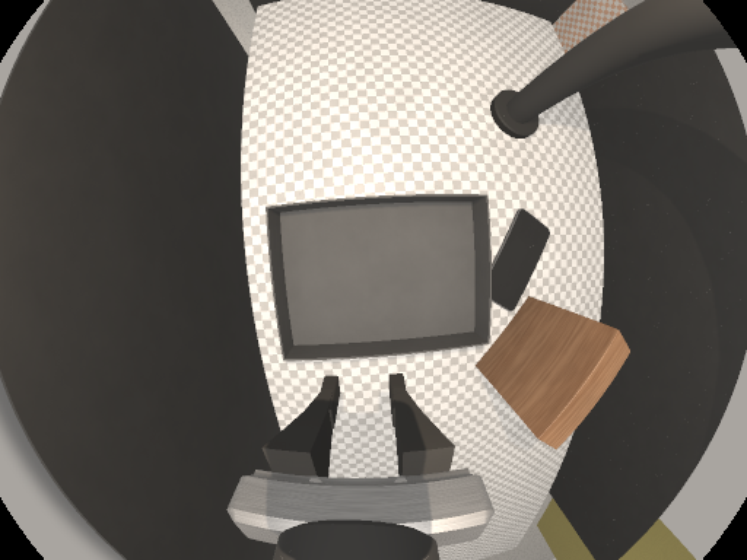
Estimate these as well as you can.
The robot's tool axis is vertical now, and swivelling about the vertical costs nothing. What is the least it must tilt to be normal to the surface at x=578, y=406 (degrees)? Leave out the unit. 1
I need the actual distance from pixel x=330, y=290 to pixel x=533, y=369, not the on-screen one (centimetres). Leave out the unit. 30.4
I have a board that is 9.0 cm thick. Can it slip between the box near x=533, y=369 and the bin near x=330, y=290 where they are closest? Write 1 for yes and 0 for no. 0
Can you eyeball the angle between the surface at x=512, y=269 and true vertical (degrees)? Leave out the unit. 90
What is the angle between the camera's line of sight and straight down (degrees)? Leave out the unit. 8
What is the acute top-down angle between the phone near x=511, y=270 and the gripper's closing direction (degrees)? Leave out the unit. 59
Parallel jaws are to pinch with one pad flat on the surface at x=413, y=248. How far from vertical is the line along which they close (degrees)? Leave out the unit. 0
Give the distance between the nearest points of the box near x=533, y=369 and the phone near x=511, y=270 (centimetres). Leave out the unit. 1.2
